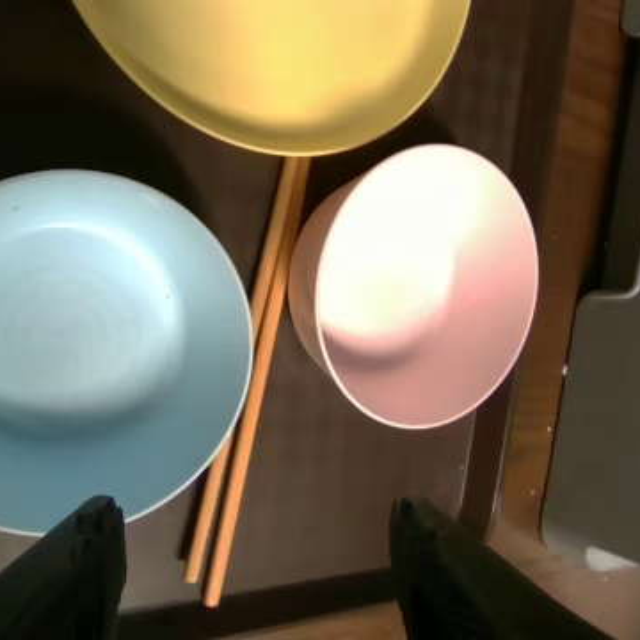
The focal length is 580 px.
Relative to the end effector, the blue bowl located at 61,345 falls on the left.
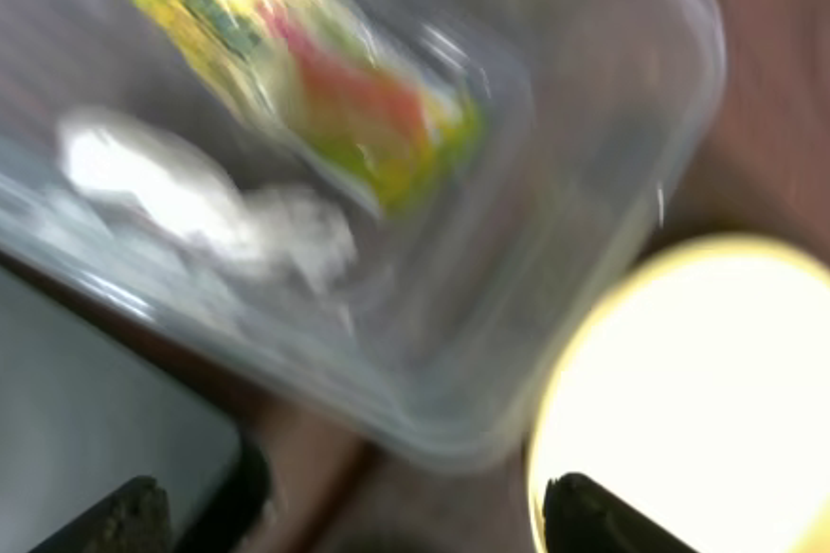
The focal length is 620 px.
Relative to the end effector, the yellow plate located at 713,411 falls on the right.
